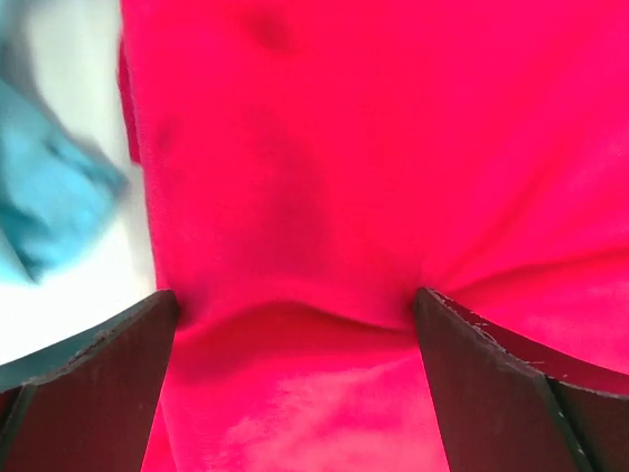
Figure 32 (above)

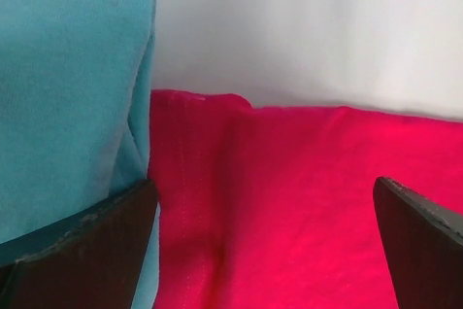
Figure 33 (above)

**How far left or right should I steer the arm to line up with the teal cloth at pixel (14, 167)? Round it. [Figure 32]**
Left: 9 centimetres.

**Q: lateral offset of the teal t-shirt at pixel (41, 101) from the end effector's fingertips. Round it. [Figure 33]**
Left: 6 centimetres.

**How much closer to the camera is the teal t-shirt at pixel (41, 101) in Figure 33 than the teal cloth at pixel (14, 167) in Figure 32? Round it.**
4 centimetres.

